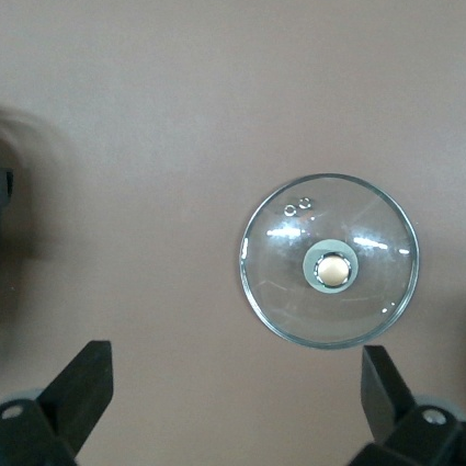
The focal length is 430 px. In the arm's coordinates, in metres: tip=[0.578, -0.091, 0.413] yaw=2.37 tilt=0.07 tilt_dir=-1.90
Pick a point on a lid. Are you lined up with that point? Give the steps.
Lid: pixel (330, 254)
Going straight down, the gripper lands at: (266, 244)
Error right in the picture ≈ 0.081 m
Error up in the picture ≈ -0.008 m
Picture right, in the arm's axes = (cos(yaw), sin(yaw)) = (cos(2.37), sin(2.37)) = (-0.717, 0.697)
Picture up, in the arm's axes = (-sin(yaw), cos(yaw)) = (-0.697, -0.717)
Move = error right × picture right + error up × picture up = 0.081 × (-0.717, 0.697) + (-0.008) × (-0.697, -0.717) = (-0.053, 0.062) m
Target = tip + move = (0.578, -0.091) + (-0.053, 0.062) = (0.525, -0.029) m
Distance to move = √((-0.053)² + 0.062²) = 0.082 m
Lined up (within 0.02 m)? 0.082 ≥ 0.02, so no
